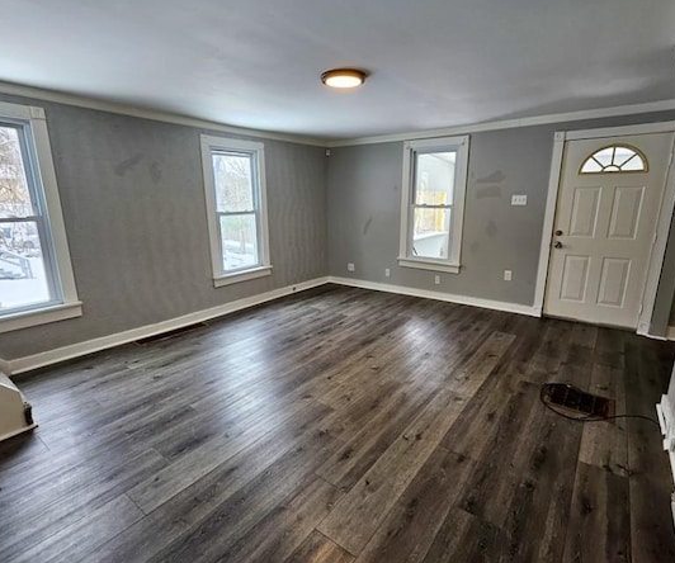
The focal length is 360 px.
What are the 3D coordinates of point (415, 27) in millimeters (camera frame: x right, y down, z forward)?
(410, -1333, 1949)

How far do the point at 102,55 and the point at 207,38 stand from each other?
748 mm

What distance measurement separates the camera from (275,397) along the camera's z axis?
105 inches

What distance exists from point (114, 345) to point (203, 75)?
104 inches

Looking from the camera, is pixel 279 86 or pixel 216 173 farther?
pixel 216 173

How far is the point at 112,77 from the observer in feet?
8.69

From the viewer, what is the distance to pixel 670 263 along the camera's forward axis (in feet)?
11.7

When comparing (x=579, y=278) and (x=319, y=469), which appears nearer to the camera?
(x=319, y=469)

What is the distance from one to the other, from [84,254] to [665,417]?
4.65 metres

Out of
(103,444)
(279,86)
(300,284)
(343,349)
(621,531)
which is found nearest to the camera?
(621,531)

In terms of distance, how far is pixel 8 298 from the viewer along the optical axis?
2944 mm

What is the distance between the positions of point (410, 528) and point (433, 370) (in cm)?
159

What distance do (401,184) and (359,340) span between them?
2599 mm

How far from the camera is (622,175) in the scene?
12.3 feet

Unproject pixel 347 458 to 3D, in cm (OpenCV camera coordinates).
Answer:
(5, 102, 203)

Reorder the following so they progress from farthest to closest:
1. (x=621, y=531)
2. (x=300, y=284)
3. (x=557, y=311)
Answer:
(x=300, y=284), (x=557, y=311), (x=621, y=531)

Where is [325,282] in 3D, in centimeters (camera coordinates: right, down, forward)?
(-21, 2, 623)

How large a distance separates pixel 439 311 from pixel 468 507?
3.14 m

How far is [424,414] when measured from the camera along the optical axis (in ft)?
8.05

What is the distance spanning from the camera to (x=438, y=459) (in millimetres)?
2018

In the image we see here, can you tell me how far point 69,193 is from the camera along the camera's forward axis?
3144mm

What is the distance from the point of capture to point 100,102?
3235mm

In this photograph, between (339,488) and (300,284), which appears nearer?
(339,488)
